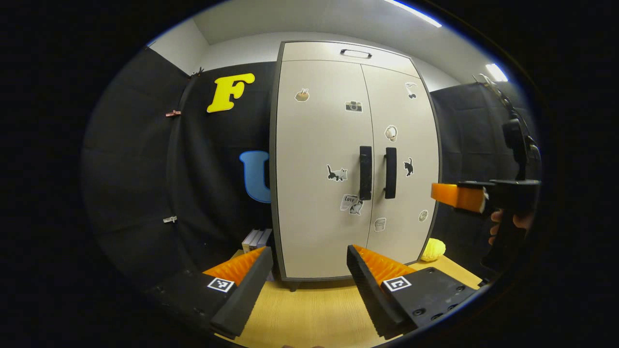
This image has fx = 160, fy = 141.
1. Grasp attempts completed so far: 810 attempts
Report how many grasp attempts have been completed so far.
So far, 810 grasp attempts have been completed.
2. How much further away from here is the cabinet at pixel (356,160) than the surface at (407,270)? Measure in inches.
12.1 inches
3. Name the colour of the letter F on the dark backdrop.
Yellow.
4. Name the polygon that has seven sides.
A heptagon.
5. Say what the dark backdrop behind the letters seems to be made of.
It seems to be made of black fabric.
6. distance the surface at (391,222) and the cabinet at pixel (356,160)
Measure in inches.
9.5 inches
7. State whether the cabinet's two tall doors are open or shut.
The two tall doors are shut.
